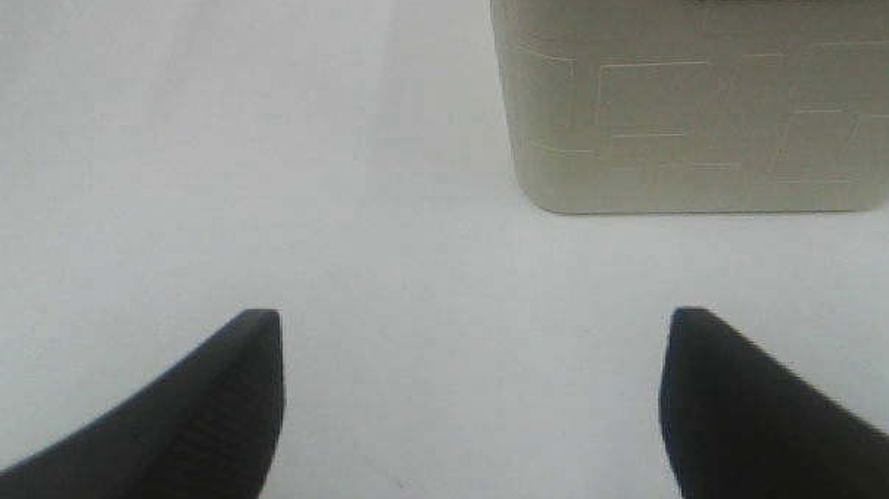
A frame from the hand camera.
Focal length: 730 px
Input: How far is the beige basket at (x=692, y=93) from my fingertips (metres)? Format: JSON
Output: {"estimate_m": 0.252}
